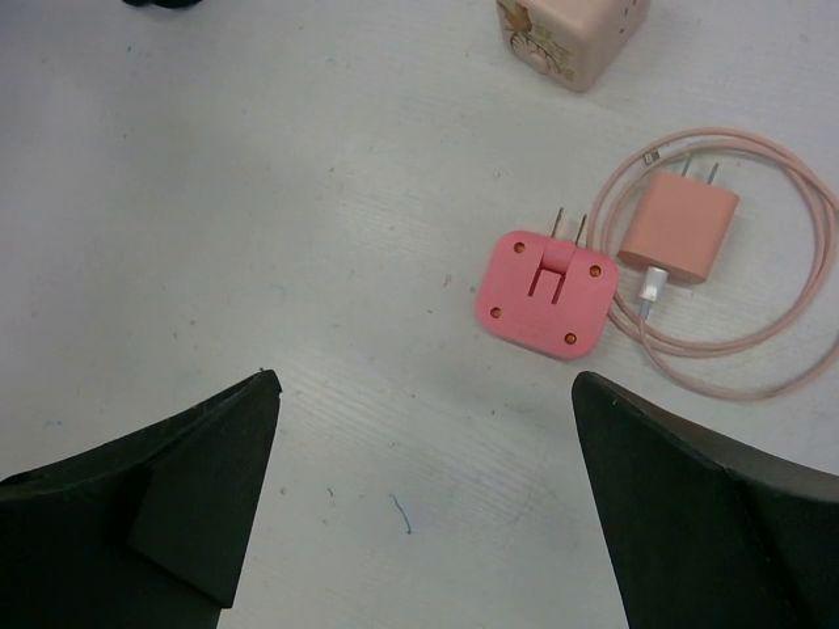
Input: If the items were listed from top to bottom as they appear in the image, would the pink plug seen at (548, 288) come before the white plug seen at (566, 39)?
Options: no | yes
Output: no
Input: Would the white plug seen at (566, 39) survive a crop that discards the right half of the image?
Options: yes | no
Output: no
